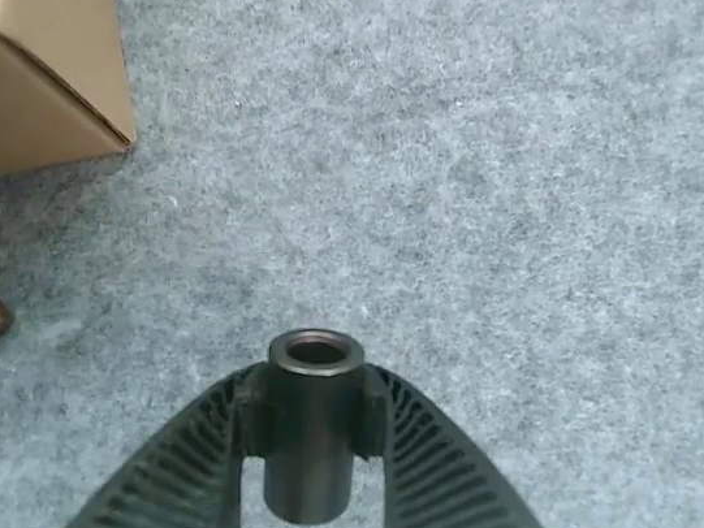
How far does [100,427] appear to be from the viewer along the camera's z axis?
15.7cm

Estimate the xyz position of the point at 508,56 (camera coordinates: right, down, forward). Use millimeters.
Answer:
(44, -58, 164)

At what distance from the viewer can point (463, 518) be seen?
83 mm

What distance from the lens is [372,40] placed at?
0.545 feet

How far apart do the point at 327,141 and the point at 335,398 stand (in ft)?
0.261

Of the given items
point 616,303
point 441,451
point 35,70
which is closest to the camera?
point 441,451

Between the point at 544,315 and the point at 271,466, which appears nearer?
the point at 271,466

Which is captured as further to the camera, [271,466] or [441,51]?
[441,51]

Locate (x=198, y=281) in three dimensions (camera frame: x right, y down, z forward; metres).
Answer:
(-0.041, 0.005, 0.160)

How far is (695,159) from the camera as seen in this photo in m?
0.158

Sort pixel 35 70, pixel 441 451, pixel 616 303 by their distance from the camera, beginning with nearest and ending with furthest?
pixel 441 451
pixel 35 70
pixel 616 303

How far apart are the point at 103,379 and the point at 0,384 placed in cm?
2.7

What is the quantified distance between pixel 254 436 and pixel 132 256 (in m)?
0.072

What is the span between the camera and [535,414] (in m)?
0.152

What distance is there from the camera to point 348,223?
160mm

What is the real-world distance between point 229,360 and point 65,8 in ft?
0.298

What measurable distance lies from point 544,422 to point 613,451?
19 mm

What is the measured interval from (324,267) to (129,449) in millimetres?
69

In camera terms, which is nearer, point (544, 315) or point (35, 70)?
point (35, 70)

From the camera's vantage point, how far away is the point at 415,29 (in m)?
0.166

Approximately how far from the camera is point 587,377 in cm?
15.2

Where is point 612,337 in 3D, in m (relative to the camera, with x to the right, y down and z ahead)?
(0.069, 0.020, 0.153)

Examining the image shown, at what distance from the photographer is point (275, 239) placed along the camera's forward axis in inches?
6.30
